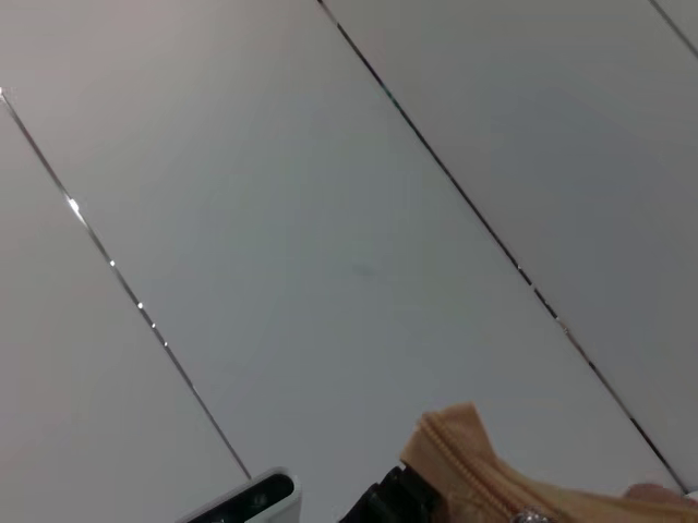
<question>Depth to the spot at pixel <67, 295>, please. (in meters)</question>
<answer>0.742 m</answer>
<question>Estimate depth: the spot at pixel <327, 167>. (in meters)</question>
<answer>0.805 m</answer>
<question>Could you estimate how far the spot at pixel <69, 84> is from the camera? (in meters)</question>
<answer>0.792 m</answer>
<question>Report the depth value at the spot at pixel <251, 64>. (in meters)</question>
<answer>0.821 m</answer>
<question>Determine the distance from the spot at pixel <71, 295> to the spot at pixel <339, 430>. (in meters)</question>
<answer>0.335 m</answer>
